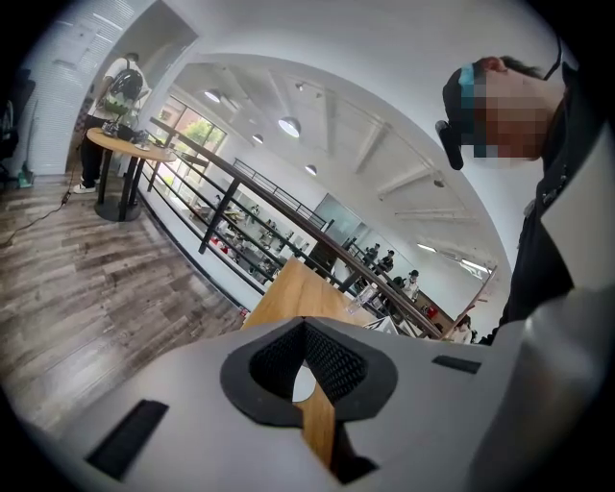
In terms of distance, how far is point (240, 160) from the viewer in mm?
6458

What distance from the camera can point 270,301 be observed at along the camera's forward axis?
1.612ft

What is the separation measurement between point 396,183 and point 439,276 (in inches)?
156.92

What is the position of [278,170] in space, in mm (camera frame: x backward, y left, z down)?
(-6505, 1298, -3702)

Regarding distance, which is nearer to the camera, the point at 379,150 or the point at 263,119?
the point at 379,150

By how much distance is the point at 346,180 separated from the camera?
589.6 cm

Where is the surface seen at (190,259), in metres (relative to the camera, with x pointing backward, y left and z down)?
(-1.189, 1.100, 0.126)

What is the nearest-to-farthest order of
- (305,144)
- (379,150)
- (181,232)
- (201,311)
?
(201,311) < (181,232) < (379,150) < (305,144)

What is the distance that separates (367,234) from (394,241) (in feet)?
4.182

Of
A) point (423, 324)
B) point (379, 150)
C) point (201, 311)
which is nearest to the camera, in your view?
point (201, 311)

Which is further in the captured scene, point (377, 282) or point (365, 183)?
point (365, 183)

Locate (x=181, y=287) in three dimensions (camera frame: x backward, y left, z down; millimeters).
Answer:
(-945, 1003, 332)

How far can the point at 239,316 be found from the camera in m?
1.136

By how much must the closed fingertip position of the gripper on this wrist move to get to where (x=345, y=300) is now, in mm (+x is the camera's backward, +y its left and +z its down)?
(-818, -264, 308)

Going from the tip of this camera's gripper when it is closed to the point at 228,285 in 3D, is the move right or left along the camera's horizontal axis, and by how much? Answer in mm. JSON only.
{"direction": "left", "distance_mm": 720}

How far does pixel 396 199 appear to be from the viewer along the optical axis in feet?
16.310

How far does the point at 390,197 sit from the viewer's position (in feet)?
16.988

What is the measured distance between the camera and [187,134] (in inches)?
143.70

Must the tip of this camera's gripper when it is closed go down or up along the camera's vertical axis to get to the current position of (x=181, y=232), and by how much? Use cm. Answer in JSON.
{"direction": "up", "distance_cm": 21.4}

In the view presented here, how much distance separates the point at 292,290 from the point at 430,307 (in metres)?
6.339

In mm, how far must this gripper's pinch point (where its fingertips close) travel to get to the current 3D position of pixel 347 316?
766

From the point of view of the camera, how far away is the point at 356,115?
265.6cm

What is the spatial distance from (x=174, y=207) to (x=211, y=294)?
1154mm

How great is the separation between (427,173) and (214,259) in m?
4.237

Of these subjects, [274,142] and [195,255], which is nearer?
[195,255]

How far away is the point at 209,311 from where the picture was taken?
0.974m

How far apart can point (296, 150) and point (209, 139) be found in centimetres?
381.6
